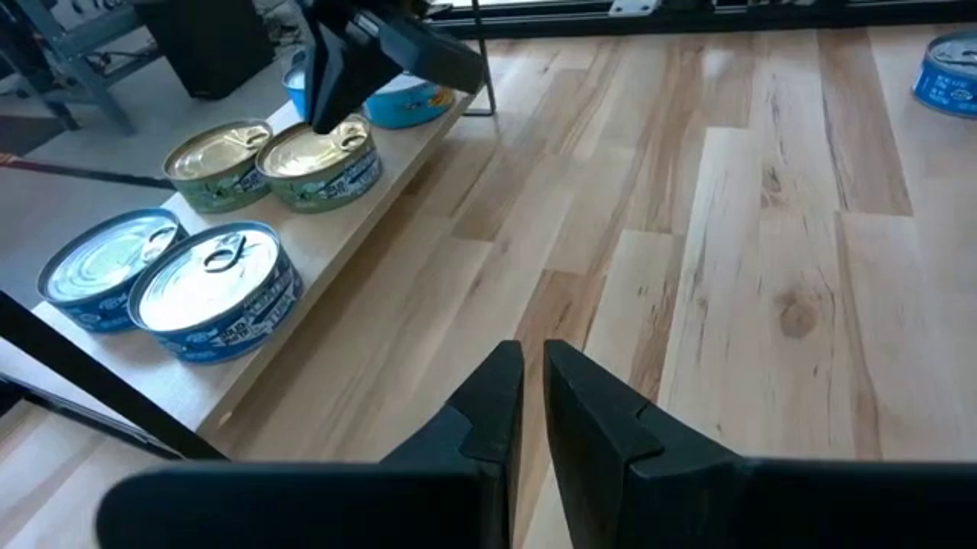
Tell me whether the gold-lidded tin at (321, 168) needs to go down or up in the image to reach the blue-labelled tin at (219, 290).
down
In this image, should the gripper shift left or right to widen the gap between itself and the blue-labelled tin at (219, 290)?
right
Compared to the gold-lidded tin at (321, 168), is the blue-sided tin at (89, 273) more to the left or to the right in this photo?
left
